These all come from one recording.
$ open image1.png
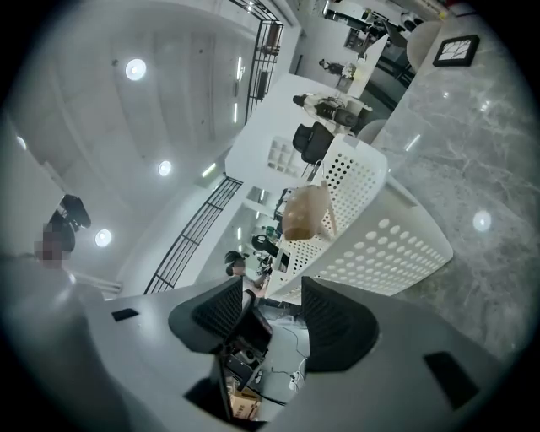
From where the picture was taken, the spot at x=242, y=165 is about 15.0 ft away.
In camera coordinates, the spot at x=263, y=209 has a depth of 15.8 ft.
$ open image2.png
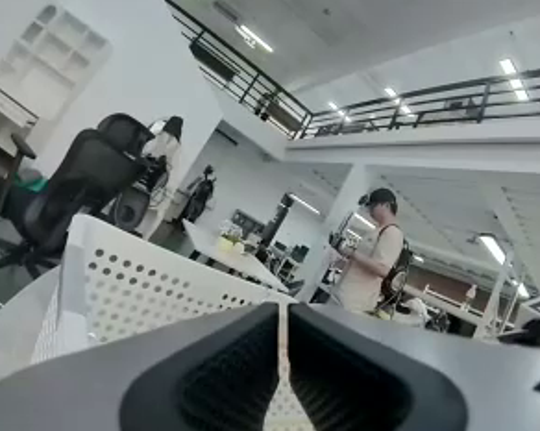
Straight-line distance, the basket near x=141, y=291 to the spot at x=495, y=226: 16.5 ft.
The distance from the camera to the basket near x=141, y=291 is 1.0 ft.
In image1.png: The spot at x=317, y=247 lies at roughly 1.4 ft from the camera.
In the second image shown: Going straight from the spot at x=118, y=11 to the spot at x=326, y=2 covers 14.4 ft.
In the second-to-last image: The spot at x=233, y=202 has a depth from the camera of 15.3 ft.
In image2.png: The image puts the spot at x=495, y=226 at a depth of 12.3 ft.
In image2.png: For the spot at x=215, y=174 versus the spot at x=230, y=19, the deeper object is the spot at x=230, y=19.
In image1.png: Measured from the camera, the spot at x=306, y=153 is 4.2 ft away.
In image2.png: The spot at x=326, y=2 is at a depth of 16.1 ft.
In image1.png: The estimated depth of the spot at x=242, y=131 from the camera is 11.5 ft.
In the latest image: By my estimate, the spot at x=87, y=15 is 8.2 ft from the camera.
